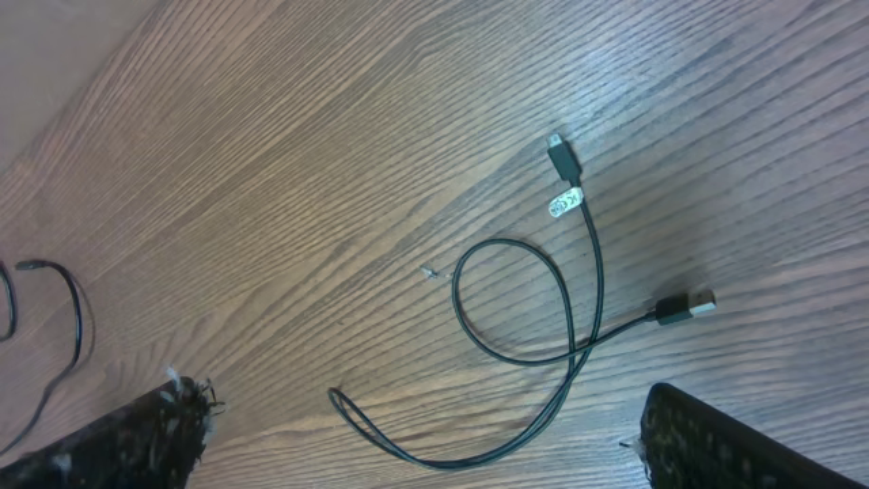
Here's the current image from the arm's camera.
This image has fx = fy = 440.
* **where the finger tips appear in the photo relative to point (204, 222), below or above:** below
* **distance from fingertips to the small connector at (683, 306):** 20.9 cm
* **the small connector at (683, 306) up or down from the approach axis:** down
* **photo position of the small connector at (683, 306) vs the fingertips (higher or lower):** higher
